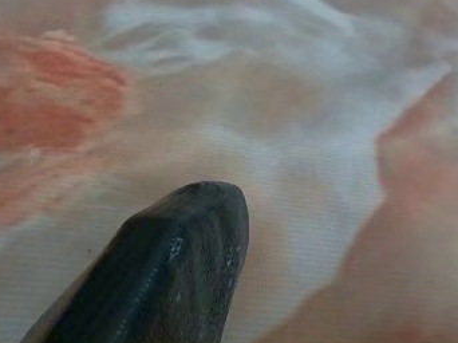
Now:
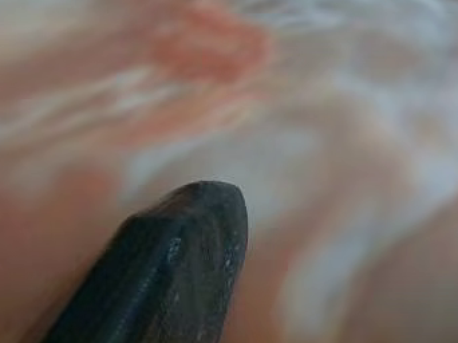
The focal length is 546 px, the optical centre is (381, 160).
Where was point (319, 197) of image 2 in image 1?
hidden
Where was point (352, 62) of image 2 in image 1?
[231, 106]
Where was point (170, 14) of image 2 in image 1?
[8, 56]
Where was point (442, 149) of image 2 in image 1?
[325, 215]
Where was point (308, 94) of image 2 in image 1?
[168, 154]
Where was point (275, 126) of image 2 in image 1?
[118, 203]
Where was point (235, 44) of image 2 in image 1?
[85, 93]
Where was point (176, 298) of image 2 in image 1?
on the gripper
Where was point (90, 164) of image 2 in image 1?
out of view
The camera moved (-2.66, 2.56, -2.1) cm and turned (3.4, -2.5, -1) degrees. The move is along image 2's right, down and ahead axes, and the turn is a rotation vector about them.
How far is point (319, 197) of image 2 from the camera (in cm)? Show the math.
Same point in image 1: hidden, so can't triangulate
Depth by eye ≈ 13.3 cm
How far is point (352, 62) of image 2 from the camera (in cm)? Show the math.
Same point in image 1: (231, 106)
Lens distortion: small
Corrected for the turn = (231, 106) rotated by (-3.4, 2.5, 1) degrees = (258, 137)
Shift in x = 258 - 352 = -94 px
Pixels from centre = 258 - 381 = -123 px
Depth = (focal length * move right - pixels from centre * move ahead) / shift = (546 * (-2.66) - (-123) * (-2.1)) / (-94) = (-1452.36 - 258.3) / (-94) = -1710.66 / (-94) = 18.2 cm
